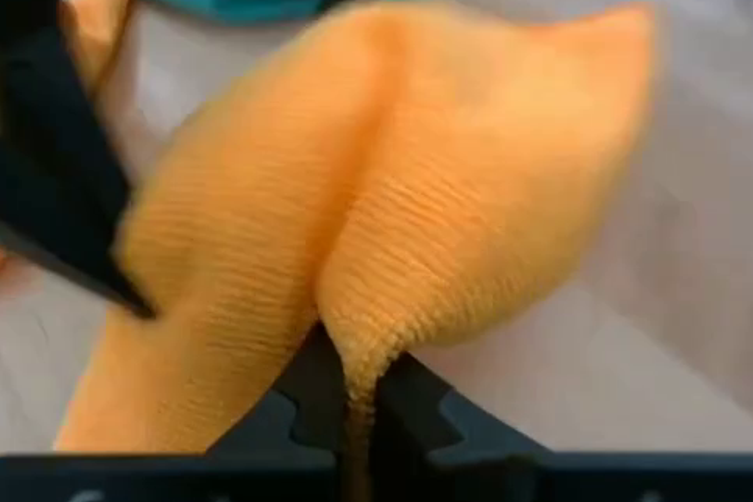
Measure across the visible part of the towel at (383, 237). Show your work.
True size ≈ 8.2 cm
Endpoints: (158, 169), (551, 288)
Apparent size = √((551 - 158)² + (288 - 169)²) = 411 px
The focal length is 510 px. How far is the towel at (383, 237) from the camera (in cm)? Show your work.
Depth = focal length × true size / apparent size = 510 × 8.2 / 411 = 10.2 cm
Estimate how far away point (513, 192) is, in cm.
9.2
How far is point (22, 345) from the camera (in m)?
0.222
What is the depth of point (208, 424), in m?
0.111
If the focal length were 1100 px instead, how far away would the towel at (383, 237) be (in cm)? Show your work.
Depth = focal length × true size / apparent size = 1100 × 8.2 / 411 = 21.9 cm
